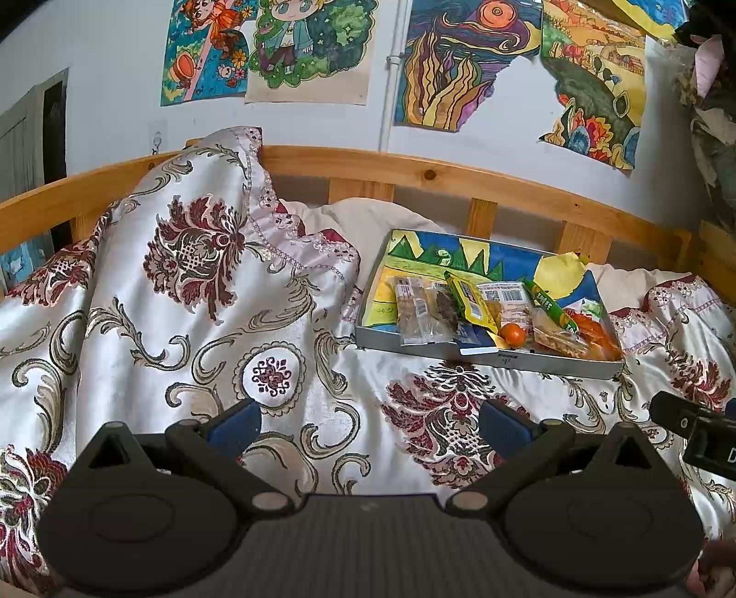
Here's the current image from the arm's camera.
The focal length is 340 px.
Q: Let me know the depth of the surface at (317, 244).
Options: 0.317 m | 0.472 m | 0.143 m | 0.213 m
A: 0.472 m
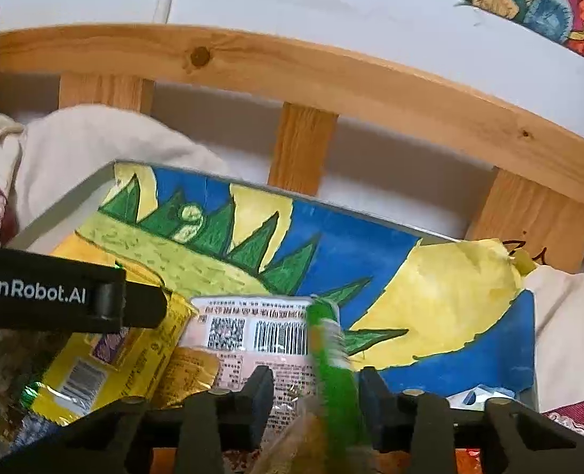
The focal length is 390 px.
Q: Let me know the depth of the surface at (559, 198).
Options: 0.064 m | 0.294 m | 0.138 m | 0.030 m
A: 0.294 m
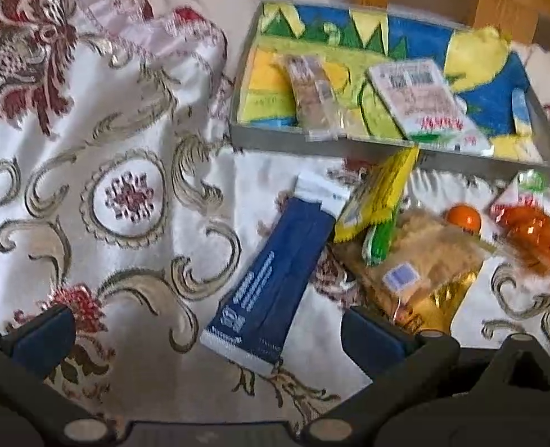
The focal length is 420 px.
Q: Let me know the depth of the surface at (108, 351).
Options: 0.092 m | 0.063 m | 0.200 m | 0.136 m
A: 0.200 m
